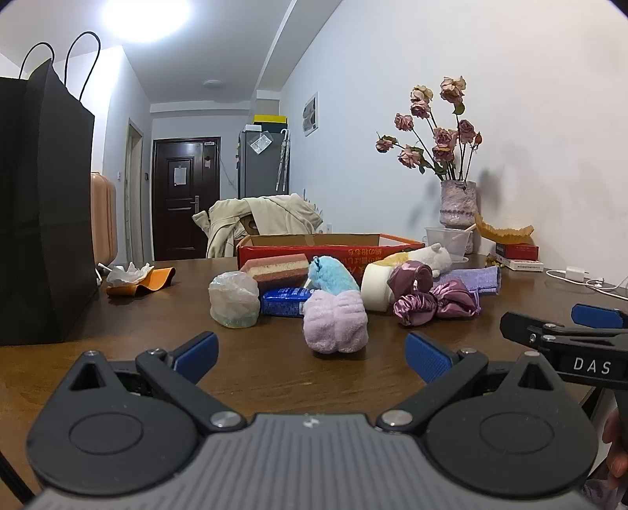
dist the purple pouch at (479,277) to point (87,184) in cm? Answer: Approximately 65.0 cm.
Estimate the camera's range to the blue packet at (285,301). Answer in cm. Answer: Close to 35.1 cm.
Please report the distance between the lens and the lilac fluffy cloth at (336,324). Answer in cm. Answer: About 24.6 cm from the camera.
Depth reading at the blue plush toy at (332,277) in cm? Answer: The camera is 35.5 cm from the blue plush toy at (332,277).
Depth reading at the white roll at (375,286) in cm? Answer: Its depth is about 35.1 cm.
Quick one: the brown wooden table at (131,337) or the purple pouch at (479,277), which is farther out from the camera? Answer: It's the purple pouch.
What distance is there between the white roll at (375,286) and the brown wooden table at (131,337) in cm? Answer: About 29.2 cm apart.
